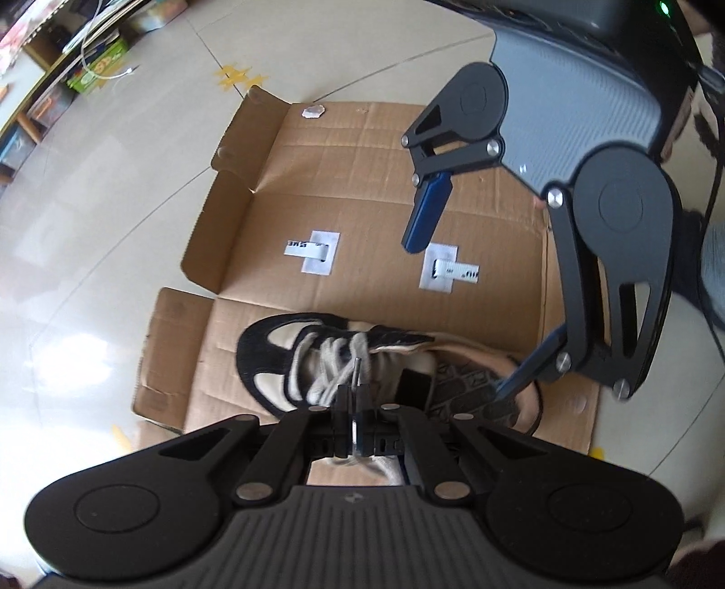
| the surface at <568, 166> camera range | 97 millimeters |
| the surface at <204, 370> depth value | 319 millimeters |
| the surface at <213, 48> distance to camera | 519 millimeters |
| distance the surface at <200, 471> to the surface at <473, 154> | 160 millimeters |
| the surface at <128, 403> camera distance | 338 millimeters |
